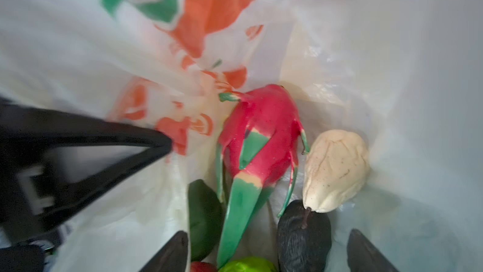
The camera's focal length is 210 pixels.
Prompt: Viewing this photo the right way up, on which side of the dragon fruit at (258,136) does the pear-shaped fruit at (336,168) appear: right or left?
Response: right

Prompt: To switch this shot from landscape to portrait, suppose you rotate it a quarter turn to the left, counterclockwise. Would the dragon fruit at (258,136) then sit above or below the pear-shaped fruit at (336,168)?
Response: below

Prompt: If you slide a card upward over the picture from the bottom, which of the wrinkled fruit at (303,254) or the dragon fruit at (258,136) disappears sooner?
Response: the wrinkled fruit

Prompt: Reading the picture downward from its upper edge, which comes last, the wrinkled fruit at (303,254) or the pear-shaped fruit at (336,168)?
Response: the wrinkled fruit

